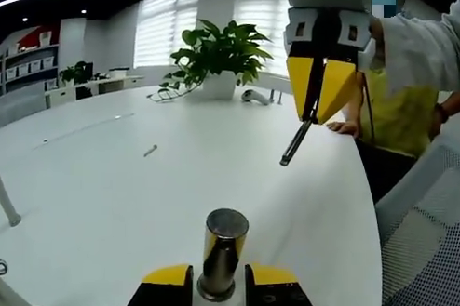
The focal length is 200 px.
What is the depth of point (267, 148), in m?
0.346
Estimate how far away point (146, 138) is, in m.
0.340
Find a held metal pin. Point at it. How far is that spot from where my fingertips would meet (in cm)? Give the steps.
Where the fingertips would meet: at (222, 270), depth ≈ 11.6 cm
Held metal pin: at (223, 241), depth ≈ 8.5 cm
Forward = object depth − fingertip depth = 8.5 − 11.6 = -3.1 cm
Right of the fingertips ≈ -0.1 cm
Down from the fingertips ≈ -3.1 cm
Total distance = √(forward² + right² + down²) = √((-3.1)² + (-0.1)² + (-3.1)²) = 4.4 cm
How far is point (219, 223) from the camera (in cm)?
9.0
